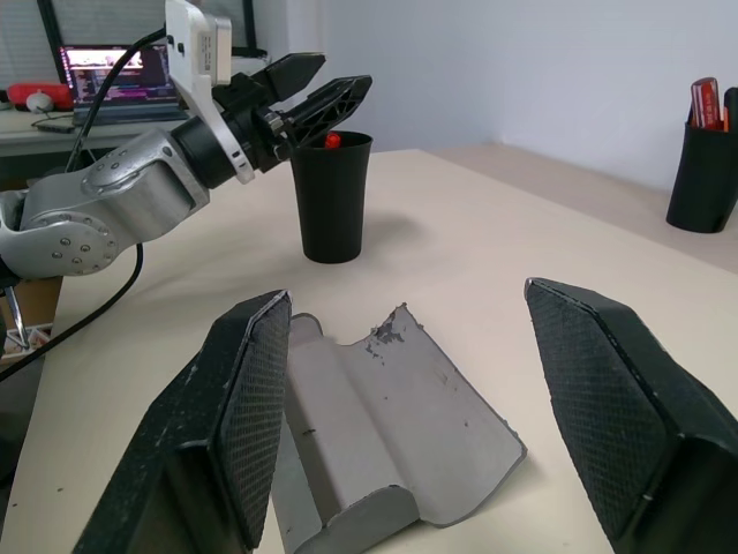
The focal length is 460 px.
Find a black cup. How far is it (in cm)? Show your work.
Location: (321, 199)
Edges: (296, 193), (364, 200)
Apparent size = √((364 − 296)² + (200 − 193)²) = 68 px
Actual size ≈ 6.4 cm
Depth = focal length × actual size ÷ apparent size = 460 × 6.4 ÷ 68 = 43.3 cm
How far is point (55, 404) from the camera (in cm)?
27.8
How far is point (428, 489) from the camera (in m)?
0.22
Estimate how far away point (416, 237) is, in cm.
50.9
